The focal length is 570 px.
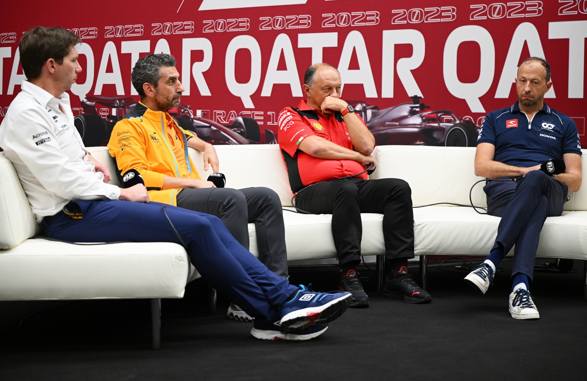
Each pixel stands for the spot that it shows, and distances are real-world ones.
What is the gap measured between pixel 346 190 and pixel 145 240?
1.09m

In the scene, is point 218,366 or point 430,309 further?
point 430,309

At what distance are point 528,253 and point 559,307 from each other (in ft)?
1.07

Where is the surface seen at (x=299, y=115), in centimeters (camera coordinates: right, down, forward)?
(3, -42, 321)

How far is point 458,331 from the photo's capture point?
2.26 meters

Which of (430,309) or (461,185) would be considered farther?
(461,185)

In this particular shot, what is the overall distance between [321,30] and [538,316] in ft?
7.90

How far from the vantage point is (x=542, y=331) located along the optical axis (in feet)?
7.41

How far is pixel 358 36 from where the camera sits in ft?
12.8

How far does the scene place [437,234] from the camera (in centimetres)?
283

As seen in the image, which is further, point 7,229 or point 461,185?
point 461,185

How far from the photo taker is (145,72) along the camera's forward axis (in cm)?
267

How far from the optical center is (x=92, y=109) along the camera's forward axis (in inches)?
173

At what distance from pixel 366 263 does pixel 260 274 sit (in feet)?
6.11

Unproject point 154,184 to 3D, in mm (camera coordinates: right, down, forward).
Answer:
(-610, -27, 2496)

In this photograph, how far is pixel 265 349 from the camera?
6.58 feet

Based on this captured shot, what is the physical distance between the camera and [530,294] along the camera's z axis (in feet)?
8.20

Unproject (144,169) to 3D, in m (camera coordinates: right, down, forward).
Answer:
(-0.66, -0.09, 2.52)

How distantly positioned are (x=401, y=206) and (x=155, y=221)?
1.28 meters

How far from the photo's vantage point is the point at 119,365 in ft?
6.00

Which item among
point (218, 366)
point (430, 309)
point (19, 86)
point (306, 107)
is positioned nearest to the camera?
point (218, 366)

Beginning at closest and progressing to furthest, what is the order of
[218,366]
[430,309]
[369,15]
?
1. [218,366]
2. [430,309]
3. [369,15]

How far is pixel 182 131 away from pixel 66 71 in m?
0.85
